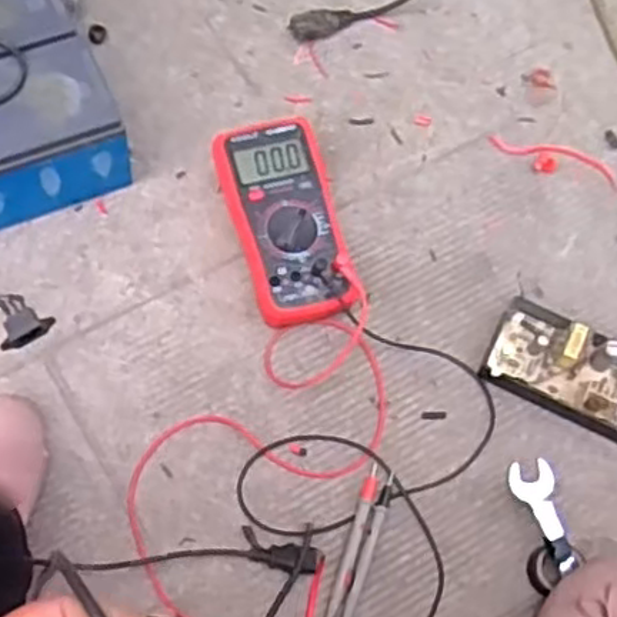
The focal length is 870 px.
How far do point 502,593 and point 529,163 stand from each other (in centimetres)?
41.9

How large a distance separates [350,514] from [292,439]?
0.083 metres

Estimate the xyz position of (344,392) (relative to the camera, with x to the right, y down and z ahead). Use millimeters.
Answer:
(32, 75, 767)

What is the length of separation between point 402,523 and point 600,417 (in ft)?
0.652

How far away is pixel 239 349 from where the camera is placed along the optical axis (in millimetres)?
776

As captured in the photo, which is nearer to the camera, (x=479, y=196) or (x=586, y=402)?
(x=586, y=402)

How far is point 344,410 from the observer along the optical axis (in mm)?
761

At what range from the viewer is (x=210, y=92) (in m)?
0.887

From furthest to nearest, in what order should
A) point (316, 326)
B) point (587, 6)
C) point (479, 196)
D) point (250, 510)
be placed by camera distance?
point (587, 6) → point (479, 196) → point (316, 326) → point (250, 510)

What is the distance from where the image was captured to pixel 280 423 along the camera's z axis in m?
0.748

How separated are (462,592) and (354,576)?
9.1 centimetres

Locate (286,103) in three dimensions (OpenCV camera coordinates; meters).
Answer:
(-0.023, -0.200, 0.886)

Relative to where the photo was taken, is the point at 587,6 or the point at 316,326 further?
the point at 587,6

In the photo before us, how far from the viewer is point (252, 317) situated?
788mm

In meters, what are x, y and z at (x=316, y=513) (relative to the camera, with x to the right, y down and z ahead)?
(0.007, 0.172, 0.715)

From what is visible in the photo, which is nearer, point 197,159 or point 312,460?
point 312,460

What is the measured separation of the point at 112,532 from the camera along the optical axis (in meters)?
0.691

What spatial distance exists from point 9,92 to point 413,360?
41.8 centimetres

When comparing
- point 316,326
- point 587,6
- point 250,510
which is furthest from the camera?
point 587,6

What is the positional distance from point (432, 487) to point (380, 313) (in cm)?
17.0

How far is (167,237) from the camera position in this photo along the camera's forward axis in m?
0.818

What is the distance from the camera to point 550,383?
0.778 meters

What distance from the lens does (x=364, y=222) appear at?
0.845m
